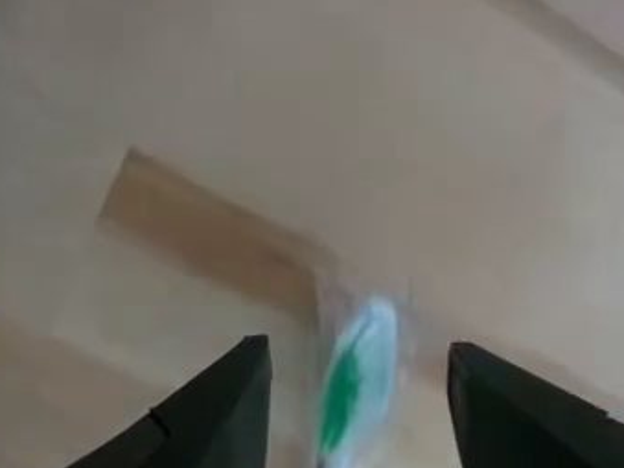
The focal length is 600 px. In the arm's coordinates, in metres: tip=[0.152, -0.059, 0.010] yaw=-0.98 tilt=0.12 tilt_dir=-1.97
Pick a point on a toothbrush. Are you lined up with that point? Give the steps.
Toothbrush: at (345, 408)
Spot straight below the gripper: (348, 318)
Gap right in the picture ≈ -0.001 m
Gap up in the picture ≈ -0.022 m
Picture right, in the arm's axes = (cos(yaw), sin(yaw)) = (cos(-0.98), sin(-0.98)) = (0.557, -0.830)
Picture up, in the arm's axes = (-sin(yaw), cos(yaw)) = (0.830, 0.557)
Move = gap right × picture right + gap up × picture up = -0.001 × (0.557, -0.830) + (-0.022) × (0.830, 0.557) = (-0.019, -0.011) m
Target = tip + move = (0.152, -0.059) + (-0.019, -0.011) = (0.133, -0.070) m
Length of the move = √((-0.019)² + (-0.011)²) = 0.022 m
Lined up (within 0.02 m)? 0.022 ≥ 0.02, so no
